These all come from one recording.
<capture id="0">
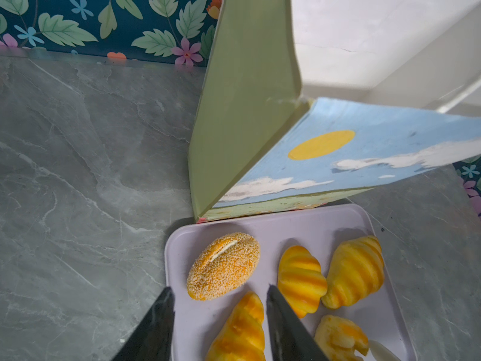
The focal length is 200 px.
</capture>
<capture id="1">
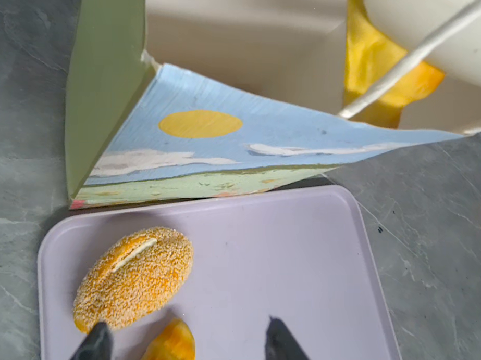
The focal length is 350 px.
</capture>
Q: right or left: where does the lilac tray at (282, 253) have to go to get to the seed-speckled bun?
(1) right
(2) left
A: (2)
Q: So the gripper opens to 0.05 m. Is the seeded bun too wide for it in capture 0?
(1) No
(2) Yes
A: (2)
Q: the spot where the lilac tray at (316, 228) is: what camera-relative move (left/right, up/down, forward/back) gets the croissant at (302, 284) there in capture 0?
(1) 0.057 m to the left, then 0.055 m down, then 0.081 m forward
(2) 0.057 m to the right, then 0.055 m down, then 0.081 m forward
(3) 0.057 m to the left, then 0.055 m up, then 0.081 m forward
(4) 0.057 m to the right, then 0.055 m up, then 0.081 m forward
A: (4)
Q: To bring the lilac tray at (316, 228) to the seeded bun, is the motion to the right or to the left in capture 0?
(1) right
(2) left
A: (2)
